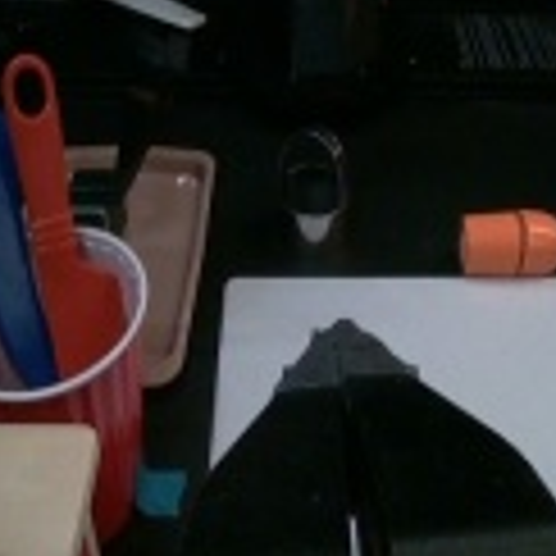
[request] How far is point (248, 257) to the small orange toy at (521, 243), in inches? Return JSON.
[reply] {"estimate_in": 7.5}
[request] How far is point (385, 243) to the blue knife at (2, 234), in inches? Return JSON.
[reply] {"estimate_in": 10.7}
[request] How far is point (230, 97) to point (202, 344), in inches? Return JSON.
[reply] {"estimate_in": 9.8}
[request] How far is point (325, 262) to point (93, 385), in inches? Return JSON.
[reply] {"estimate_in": 8.9}
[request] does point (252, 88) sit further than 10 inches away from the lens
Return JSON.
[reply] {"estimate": true}
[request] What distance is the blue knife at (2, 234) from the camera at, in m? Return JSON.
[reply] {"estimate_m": 0.334}
